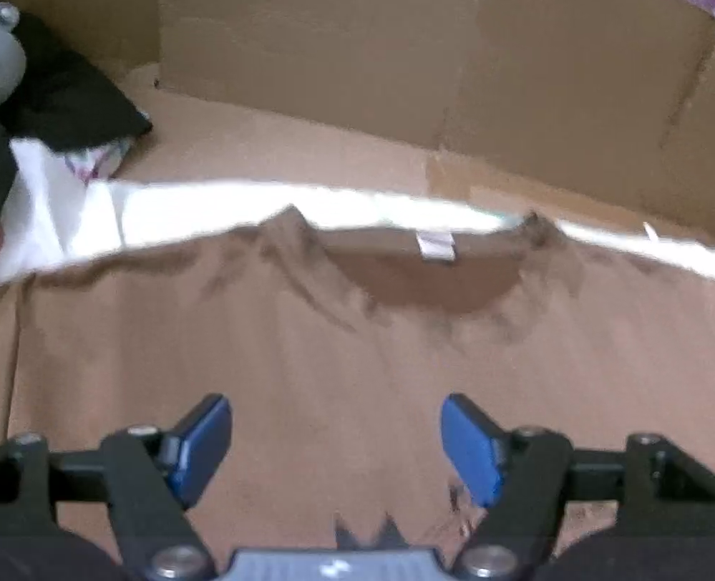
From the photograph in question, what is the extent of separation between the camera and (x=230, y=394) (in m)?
0.27

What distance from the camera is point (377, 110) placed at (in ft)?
1.54

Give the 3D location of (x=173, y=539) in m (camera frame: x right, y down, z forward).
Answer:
(-0.024, 0.034, 0.063)

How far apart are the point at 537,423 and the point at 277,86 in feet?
1.21

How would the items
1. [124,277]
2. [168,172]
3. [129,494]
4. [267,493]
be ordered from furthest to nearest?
[168,172] > [124,277] > [267,493] > [129,494]

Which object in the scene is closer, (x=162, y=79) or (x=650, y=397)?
(x=650, y=397)

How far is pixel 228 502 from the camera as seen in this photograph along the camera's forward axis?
0.773 feet

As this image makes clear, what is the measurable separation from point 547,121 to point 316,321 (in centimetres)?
28.6

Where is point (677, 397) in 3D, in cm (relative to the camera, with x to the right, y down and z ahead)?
(21.8, 7.4, 31.2)

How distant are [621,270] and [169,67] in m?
0.45

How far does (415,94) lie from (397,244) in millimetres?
174

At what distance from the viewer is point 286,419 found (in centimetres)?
26.9

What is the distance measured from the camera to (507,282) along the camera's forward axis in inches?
13.91

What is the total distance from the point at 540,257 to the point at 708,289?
0.541 ft

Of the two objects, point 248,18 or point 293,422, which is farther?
point 248,18

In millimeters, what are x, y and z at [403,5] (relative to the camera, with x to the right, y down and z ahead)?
(39, -234, 394)

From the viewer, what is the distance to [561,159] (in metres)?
0.46

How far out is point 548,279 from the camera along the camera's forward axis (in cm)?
35.9

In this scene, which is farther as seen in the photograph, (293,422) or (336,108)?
(336,108)

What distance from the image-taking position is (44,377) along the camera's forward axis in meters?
0.25

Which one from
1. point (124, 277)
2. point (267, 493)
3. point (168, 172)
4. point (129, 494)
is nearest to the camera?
point (129, 494)

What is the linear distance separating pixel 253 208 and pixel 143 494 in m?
0.31

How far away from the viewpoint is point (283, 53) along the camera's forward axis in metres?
0.44
